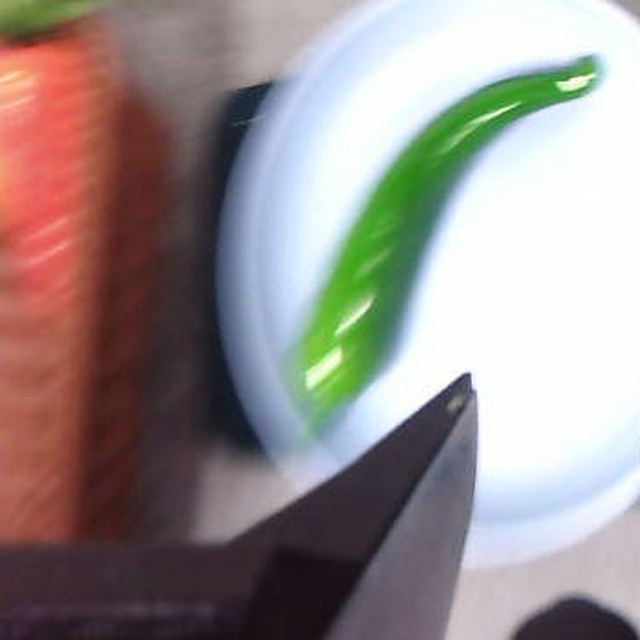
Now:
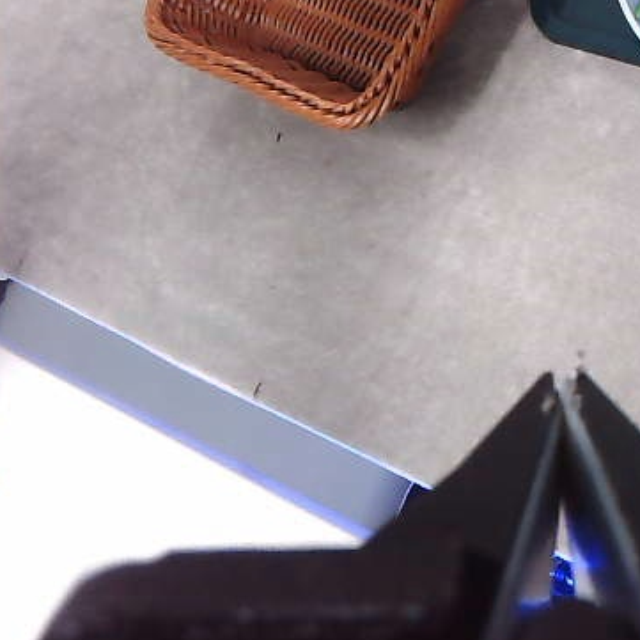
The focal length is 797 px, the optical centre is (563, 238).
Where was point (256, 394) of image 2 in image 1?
out of view
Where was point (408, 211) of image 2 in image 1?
out of view
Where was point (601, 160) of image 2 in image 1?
hidden
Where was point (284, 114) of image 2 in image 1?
hidden
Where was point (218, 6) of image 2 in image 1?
out of view
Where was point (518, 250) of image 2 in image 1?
out of view
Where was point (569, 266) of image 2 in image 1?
out of view
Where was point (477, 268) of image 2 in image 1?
out of view
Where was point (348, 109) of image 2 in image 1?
out of view
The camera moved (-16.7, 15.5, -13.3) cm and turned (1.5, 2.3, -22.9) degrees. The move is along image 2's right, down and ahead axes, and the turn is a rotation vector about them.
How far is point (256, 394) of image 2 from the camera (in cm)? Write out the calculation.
Match in image 1: out of view, so can't triangulate
Estimated depth ~ 46.6 cm
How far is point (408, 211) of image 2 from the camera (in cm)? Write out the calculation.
Match in image 1: out of view, so can't triangulate
Estimated depth ~ 46.6 cm
